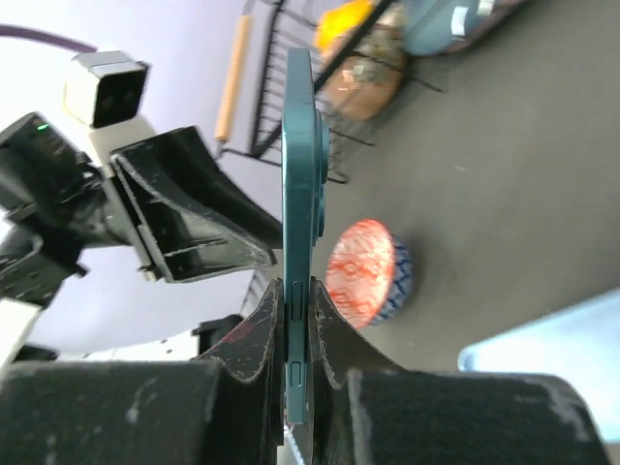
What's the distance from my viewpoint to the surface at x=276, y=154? 76.5 cm.
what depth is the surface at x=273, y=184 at 78.2 cm.
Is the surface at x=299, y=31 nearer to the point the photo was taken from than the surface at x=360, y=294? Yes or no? No.
